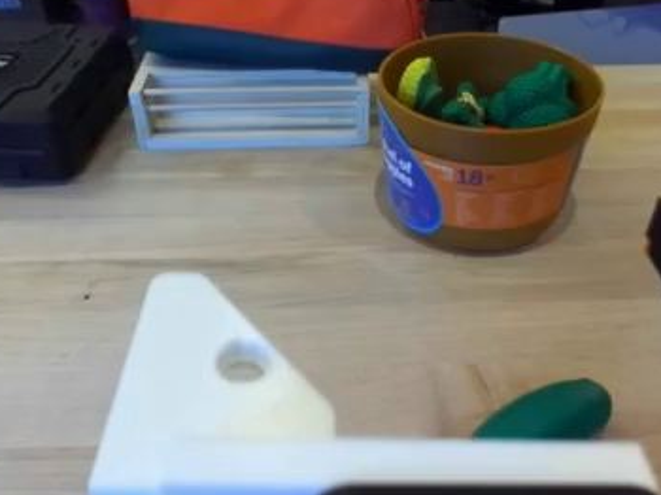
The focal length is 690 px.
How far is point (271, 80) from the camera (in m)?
0.552
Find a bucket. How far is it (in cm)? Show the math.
Position in the image: (476, 180)
Edge pixels: (380, 125), (578, 158)
Size in the image = √((578 − 380)² + (158 − 125)²) = 201 px
Physical size ≈ 11.9 cm
Depth = focal length × physical size ÷ size in the image = 690 × 11.9 ÷ 201 = 40.9 cm
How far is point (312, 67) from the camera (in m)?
0.542
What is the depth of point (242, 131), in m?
0.560
